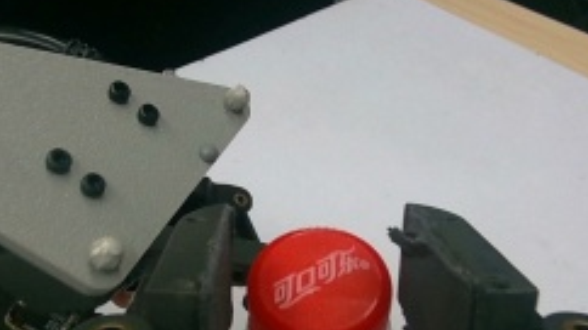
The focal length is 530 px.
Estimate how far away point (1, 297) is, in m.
0.13
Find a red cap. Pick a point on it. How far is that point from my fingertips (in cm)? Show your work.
Where the fingertips would meet: pixel (312, 246), depth ≈ 11.2 cm
Red cap: pixel (319, 275), depth ≈ 11.5 cm
Forward = object depth − fingertip depth = 11.5 − 11.2 = 0.3 cm
Right of the fingertips ≈ 0.2 cm
Down from the fingertips ≈ 0.7 cm
Total distance = √(forward² + right² + down²) = √(0.3² + 0.2² + 0.7²) = 0.8 cm
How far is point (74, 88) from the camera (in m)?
0.10
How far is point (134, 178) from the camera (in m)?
0.10
